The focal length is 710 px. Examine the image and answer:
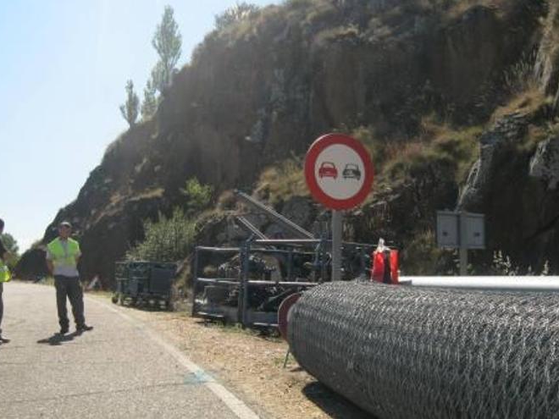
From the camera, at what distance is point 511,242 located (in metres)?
16.7

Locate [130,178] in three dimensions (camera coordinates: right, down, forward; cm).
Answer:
(-996, -209, 4742)

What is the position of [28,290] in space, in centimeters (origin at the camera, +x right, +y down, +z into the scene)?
(-1094, 354, 3113)

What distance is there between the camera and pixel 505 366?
3.43 meters

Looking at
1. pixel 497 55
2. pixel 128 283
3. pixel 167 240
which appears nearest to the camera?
pixel 128 283

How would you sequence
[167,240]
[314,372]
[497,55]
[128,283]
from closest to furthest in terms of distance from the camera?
[314,372]
[128,283]
[497,55]
[167,240]

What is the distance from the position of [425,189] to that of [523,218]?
5.19 m

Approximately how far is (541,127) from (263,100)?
21521 millimetres

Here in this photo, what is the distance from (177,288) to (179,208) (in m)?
8.32

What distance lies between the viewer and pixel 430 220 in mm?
20247

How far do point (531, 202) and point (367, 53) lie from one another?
16218 millimetres

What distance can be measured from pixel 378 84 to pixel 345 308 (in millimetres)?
25251

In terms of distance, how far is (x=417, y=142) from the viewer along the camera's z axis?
973 inches

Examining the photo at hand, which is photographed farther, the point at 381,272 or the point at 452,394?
the point at 381,272

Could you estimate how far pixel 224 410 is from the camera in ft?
20.1

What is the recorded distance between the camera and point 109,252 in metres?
45.1

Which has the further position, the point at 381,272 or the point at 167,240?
the point at 167,240

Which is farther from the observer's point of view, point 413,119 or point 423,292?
point 413,119

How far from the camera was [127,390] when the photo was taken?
692cm

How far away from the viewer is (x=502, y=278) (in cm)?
667

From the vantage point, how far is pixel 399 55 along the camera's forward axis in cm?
2992

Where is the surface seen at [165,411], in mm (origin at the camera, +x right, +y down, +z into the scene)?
(-972, 1728, 6064)

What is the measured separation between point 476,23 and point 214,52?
1943cm
